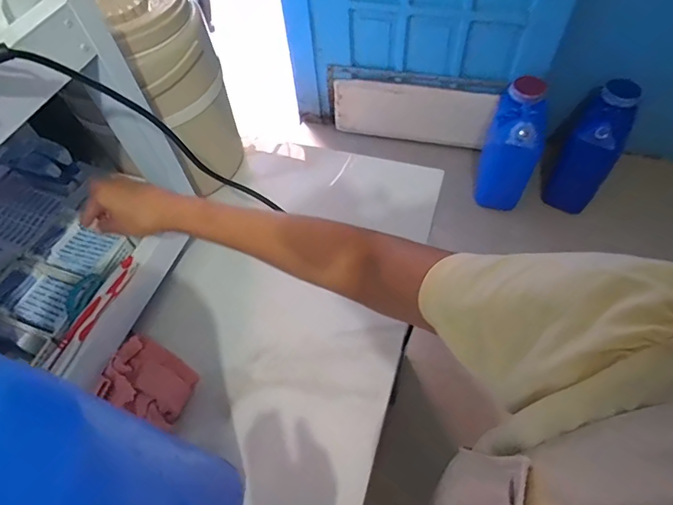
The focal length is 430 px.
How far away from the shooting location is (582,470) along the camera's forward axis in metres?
0.214

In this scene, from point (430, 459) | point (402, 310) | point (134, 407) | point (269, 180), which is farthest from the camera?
point (430, 459)

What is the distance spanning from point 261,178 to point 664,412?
65.7cm

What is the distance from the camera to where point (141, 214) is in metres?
0.438

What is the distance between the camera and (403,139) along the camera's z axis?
203.8cm

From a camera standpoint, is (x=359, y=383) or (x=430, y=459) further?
(x=430, y=459)

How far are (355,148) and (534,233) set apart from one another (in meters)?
0.934

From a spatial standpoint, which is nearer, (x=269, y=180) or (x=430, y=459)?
(x=269, y=180)

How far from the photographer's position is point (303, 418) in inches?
20.72

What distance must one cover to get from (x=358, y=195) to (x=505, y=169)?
1.174 meters

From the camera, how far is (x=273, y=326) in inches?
23.38

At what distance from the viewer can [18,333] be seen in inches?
19.56

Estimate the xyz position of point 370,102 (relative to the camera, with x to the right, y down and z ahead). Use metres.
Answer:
(0.151, -0.665, 1.908)

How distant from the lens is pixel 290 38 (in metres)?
1.783

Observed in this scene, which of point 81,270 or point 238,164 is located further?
point 238,164

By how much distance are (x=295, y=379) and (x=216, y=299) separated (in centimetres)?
16.1

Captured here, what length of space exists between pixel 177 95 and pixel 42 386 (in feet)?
1.555

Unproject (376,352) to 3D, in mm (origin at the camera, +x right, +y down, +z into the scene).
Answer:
(54, 135, 579)

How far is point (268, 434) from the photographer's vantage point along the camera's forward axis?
515 millimetres

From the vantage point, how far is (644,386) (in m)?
0.195

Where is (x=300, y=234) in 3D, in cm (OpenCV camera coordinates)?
(-3.5, -1.7, 40.8)

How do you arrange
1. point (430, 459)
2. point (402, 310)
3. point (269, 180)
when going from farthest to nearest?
point (430, 459) → point (269, 180) → point (402, 310)

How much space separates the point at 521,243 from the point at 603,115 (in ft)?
1.980
